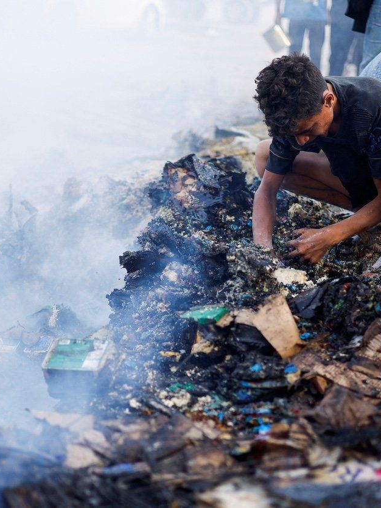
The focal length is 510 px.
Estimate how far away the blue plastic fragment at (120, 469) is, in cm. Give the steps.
Endpoints: (99, 471), (135, 468)
Actual size ≈ 11.1 cm
Apparent size = sqrt((135 - 99)^2 + (471 - 468)^2) = 36 px
Depth = focal length * actual size / apparent size = 510 * 11.1 / 36 = 157.2 cm
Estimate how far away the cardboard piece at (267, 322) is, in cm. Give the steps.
Endpoints: (265, 299), (291, 357)
Actual size ≈ 27.6 cm
Apparent size = sqrt((291 - 265)^2 + (357 - 299)^2) = 64 px
Depth = focal length * actual size / apparent size = 510 * 27.6 / 64 = 219.9 cm
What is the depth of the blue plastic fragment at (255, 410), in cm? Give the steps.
Endpoints: (240, 411), (271, 409)
Actual size ≈ 12.1 cm
Apparent size = sqrt((271 - 240)^2 + (411 - 409)^2) = 31 px
Depth = focal length * actual size / apparent size = 510 * 12.1 / 31 = 199.1 cm
